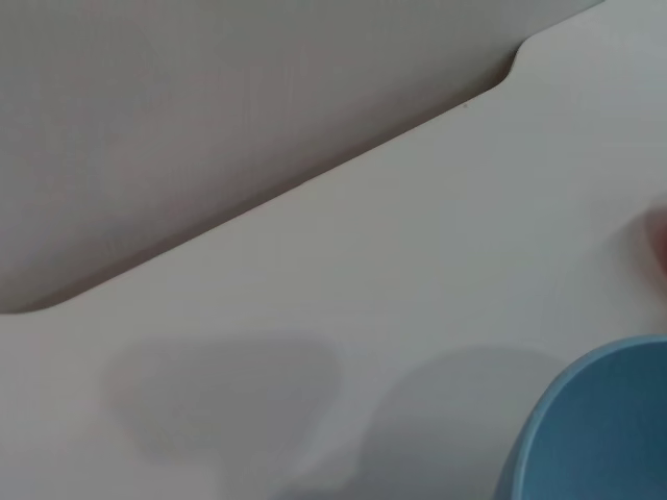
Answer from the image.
Q1. So is the spot at pixel (68,88) further from the camera than 50 cm, would you say?
A1. no

Q2. closest to cam between the spot at pixel (301,140) and the spot at pixel (318,31)?
A2. spot at pixel (318,31)

Q3. The spot at pixel (292,227) is how far from the camera? Report lengths in cm. Just the number.
A3. 34.5

Q4. Of the spot at pixel (388,416) and the spot at pixel (599,258), which lies nearer to the camera?
A4. spot at pixel (388,416)

Q5. What distance is the spot at pixel (232,108) from the camera at? Report lengths in cm. Just the number.
A5. 31.5

Q6. how far apart the spot at pixel (292,227) and the spot at pixel (68,88)
Report lengths in cm. Just the number.
A6. 13.6

